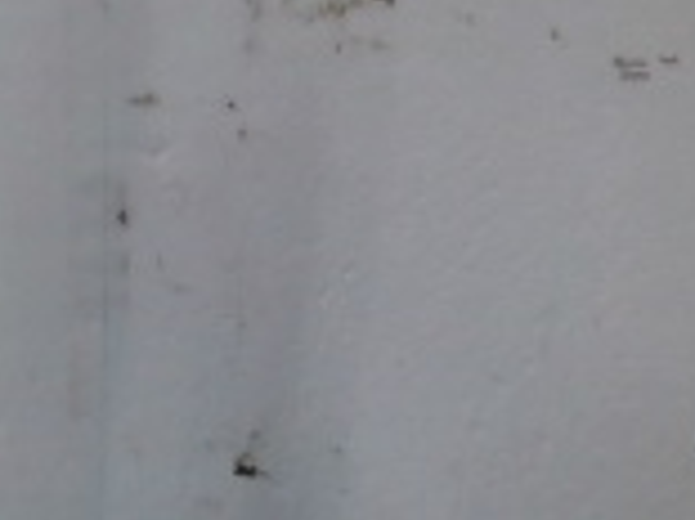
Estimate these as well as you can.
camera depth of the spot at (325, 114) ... 26.0 centimetres
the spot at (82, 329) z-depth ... 26.1 centimetres
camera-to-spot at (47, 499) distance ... 26.4 centimetres
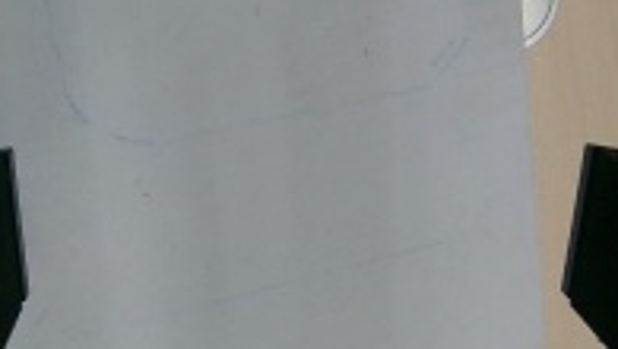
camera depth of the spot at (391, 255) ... 31.9 centimetres
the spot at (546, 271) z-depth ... 36.4 centimetres
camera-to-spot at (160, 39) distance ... 26.6 centimetres
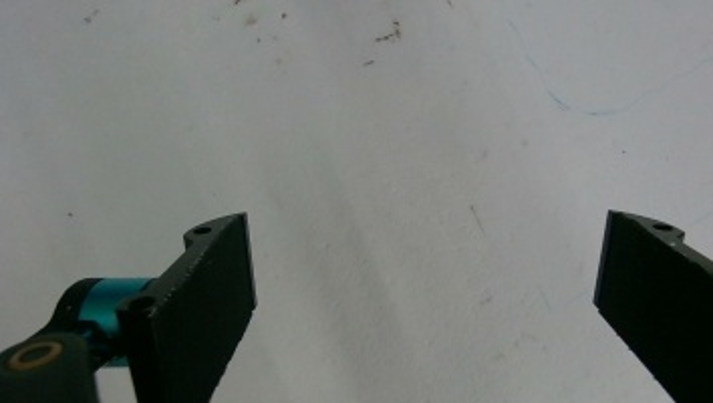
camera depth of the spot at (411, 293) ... 20.4 centimetres
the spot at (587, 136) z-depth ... 21.8 centimetres
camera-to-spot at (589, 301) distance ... 21.3 centimetres
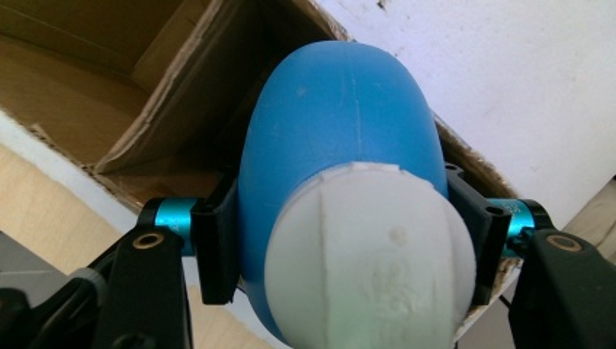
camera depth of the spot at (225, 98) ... 20.6 centimetres
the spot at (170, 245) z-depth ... 7.1 centimetres
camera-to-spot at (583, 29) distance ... 26.5 centimetres
